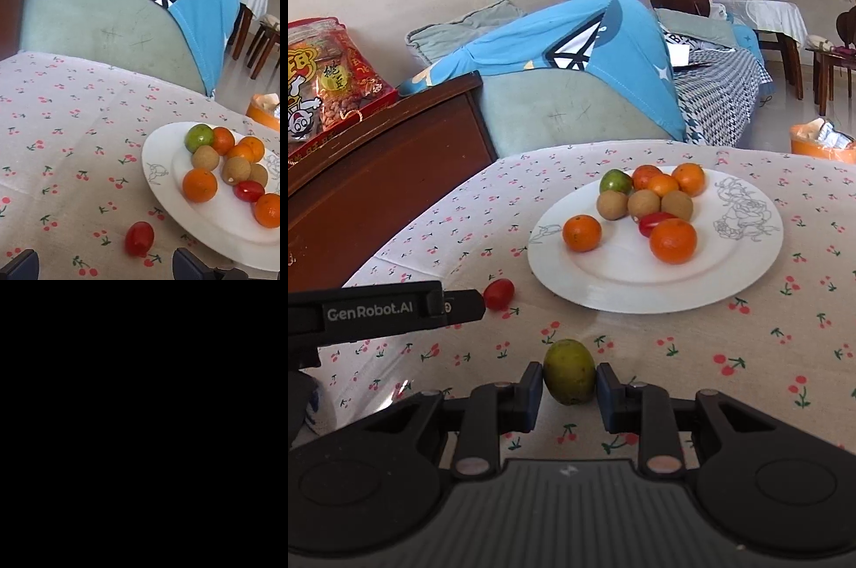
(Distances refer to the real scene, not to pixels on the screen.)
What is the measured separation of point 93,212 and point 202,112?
0.262 meters

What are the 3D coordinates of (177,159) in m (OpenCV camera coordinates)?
(0.036, 0.019, 0.290)

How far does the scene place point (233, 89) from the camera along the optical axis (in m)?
1.828

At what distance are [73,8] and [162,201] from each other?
346 millimetres

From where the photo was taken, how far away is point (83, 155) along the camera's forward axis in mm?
261

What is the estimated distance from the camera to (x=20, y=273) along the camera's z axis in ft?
0.330

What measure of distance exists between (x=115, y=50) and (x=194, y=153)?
0.236 metres

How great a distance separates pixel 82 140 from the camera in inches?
11.16

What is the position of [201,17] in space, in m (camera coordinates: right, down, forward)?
(0.090, -0.178, 0.396)

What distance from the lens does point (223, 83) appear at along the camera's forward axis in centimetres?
187.0

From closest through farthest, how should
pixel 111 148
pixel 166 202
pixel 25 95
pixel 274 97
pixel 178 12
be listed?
pixel 166 202, pixel 111 148, pixel 25 95, pixel 178 12, pixel 274 97

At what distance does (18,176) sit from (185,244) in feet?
0.466

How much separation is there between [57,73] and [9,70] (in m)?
0.068

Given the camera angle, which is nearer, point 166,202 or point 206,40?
point 166,202

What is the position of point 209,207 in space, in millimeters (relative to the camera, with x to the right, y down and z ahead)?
(61, 57, 245)

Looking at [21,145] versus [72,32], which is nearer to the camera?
[21,145]

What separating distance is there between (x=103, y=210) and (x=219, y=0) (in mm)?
336

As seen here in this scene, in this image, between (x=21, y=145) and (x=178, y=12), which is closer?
(x=21, y=145)

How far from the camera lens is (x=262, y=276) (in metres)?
0.202

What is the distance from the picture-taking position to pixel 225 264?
0.670 feet

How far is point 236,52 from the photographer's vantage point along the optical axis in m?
2.487

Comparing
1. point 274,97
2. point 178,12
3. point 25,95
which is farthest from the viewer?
point 274,97

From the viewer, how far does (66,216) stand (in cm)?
20.1
